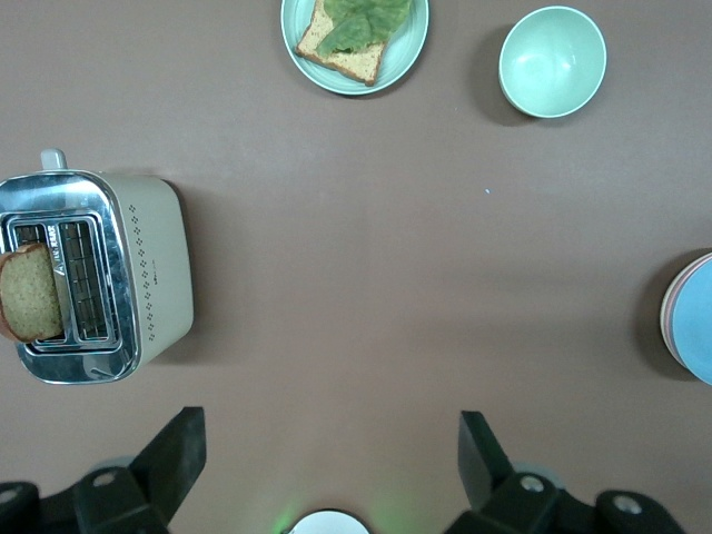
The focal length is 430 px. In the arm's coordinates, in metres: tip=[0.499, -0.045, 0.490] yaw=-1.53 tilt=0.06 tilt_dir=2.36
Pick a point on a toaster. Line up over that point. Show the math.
Toaster: at (112, 230)
Going straight down, the gripper lands at: (366, 272)
Error right in the picture ≈ -0.277 m
Error up in the picture ≈ 0.071 m
Picture right, in the arm's axes = (cos(yaw), sin(yaw)) = (cos(-1.53), sin(-1.53)) = (0.041, -0.999)
Picture up, in the arm's axes = (-sin(yaw), cos(yaw)) = (0.999, 0.041)
Move = error right × picture right + error up × picture up = -0.277 × (0.041, -0.999) + 0.071 × (0.999, 0.041) = (0.060, 0.280) m
New position = tip + move = (0.499, -0.045) + (0.060, 0.280) = (0.559, 0.235) m
Distance to move = √(0.060² + 0.280²) = 0.286 m
Lined up to begin with (within 0.02 m)? 0.286 ≥ 0.02, so no
